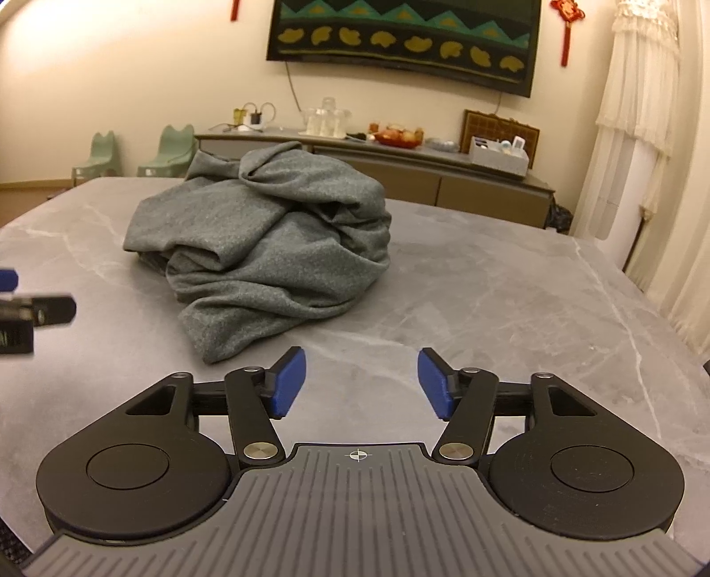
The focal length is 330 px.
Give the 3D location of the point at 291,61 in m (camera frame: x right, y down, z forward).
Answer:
(-0.355, -1.168, 1.343)

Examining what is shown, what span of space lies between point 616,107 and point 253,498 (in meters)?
1.884

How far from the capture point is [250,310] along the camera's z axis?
0.812 feet

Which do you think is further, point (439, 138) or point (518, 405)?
point (439, 138)

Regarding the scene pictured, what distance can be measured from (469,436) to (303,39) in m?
1.795

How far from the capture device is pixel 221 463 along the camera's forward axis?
0.053 meters

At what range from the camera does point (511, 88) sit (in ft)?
4.229

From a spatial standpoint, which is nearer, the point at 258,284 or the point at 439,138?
the point at 258,284

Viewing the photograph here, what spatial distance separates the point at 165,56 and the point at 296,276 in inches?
84.12

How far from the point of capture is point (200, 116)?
5.139 ft

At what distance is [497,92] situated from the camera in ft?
4.488

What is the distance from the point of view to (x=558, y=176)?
152.4 centimetres

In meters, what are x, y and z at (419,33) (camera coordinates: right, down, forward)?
(0.276, -1.244, 1.214)

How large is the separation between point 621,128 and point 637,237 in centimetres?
55.1

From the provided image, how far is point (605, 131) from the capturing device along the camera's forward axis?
1.170 metres

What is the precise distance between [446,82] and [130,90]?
77.28 inches

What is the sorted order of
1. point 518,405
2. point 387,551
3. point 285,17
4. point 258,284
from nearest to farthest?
point 387,551 < point 518,405 < point 258,284 < point 285,17

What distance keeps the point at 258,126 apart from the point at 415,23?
984 mm

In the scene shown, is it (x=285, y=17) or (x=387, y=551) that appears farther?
(x=285, y=17)

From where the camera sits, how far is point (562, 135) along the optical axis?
1408 mm

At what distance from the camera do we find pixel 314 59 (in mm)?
1332

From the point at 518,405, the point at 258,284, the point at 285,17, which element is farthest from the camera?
the point at 285,17

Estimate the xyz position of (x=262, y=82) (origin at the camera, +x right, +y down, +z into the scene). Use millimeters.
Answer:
(-532, -1124, 1457)
